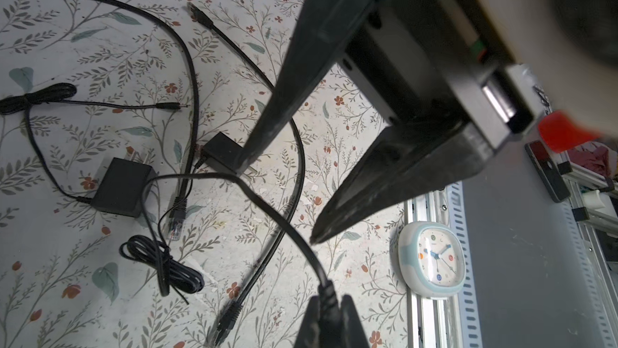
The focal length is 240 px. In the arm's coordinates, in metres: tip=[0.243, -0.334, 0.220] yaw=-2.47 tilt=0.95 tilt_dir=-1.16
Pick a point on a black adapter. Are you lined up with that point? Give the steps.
Black adapter: at (119, 197)
Spot straight below the gripper: (265, 298)
Gap right in the image ≈ -0.153 m
Gap up in the image ≈ 0.086 m
Image right, in the arm's axes = (cos(yaw), sin(yaw)) = (cos(-2.47), sin(-2.47)) = (-0.783, -0.622)
Image up, in the arm's axes = (-sin(yaw), cos(yaw)) = (0.622, -0.783)
Move = gap right × image right + gap up × image up = -0.153 × (-0.783, -0.622) + 0.086 × (0.622, -0.783) = (0.173, 0.028) m
Target = tip + move = (0.243, -0.334) + (0.173, 0.028) = (0.416, -0.306) m
Distance to move = √(0.173² + 0.028²) = 0.175 m
Lined up (within 0.02 m)? 0.175 ≥ 0.02, so no
